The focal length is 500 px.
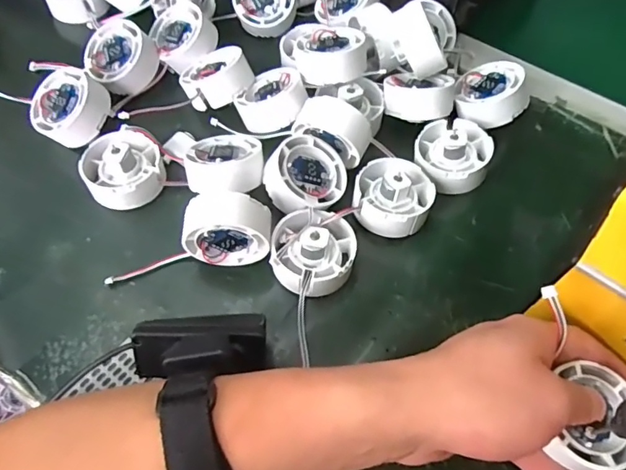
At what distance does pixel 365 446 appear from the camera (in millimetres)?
220

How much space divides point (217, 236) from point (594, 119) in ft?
1.05

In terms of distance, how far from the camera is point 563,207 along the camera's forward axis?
0.36m

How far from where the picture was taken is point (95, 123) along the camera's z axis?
36.6 centimetres

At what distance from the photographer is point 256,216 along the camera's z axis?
30.6 cm

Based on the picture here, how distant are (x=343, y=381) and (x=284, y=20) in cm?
34.0

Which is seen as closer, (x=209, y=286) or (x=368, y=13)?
(x=209, y=286)

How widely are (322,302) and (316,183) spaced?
8.1cm

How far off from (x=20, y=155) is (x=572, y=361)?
1.307ft

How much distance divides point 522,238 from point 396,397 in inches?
7.37

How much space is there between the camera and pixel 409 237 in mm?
349

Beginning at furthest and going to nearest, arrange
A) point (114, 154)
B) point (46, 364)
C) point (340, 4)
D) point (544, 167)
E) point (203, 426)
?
point (340, 4), point (544, 167), point (114, 154), point (46, 364), point (203, 426)

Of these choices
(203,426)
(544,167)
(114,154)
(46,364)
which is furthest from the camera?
(544,167)

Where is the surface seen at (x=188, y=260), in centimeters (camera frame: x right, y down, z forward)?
(-8.3, 1.7, 33.2)

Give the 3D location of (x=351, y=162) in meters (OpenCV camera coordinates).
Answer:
(0.028, -0.053, 0.362)

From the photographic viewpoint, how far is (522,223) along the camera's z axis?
1.163ft

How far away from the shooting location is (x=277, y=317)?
0.32 meters

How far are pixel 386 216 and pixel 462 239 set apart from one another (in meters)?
0.06

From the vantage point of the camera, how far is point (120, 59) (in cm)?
39.3

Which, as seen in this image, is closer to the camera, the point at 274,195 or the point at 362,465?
the point at 362,465

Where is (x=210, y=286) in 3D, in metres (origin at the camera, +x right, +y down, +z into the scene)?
(-0.068, 0.034, 0.327)

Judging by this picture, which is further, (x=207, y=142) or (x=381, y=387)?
(x=207, y=142)

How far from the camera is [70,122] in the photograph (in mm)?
359
